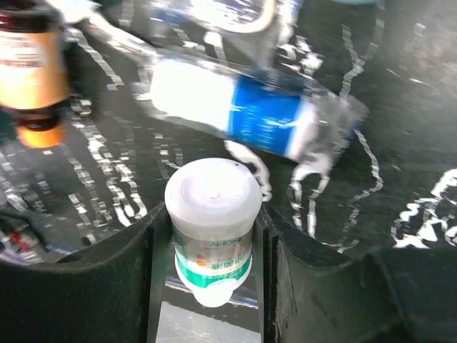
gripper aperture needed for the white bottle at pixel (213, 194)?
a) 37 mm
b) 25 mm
a
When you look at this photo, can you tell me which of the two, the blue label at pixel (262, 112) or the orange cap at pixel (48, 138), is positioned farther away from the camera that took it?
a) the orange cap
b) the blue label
a
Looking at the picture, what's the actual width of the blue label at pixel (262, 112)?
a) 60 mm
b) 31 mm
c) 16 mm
b
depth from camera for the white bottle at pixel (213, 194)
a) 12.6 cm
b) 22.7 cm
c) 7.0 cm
a
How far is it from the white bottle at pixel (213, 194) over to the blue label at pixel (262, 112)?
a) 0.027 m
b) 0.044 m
b
